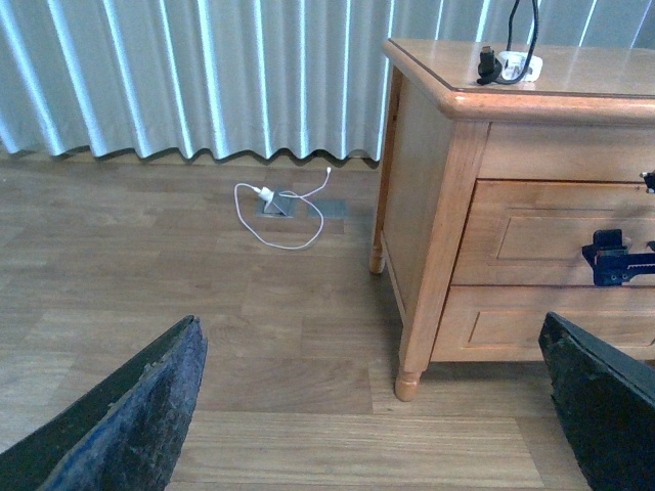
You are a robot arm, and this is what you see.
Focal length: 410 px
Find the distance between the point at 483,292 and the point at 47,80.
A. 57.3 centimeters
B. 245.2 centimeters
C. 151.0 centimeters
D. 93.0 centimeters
C. 151.0 centimeters

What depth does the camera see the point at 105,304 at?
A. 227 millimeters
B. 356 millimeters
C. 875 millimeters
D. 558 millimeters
C. 875 millimeters

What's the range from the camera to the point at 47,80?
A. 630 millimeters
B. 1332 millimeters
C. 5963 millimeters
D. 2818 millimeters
B. 1332 millimeters

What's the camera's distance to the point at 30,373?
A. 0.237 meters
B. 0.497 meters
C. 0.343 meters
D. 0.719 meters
D. 0.719 meters

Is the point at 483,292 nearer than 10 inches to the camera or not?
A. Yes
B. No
B. No

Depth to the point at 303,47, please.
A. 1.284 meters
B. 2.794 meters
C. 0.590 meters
A. 1.284 meters

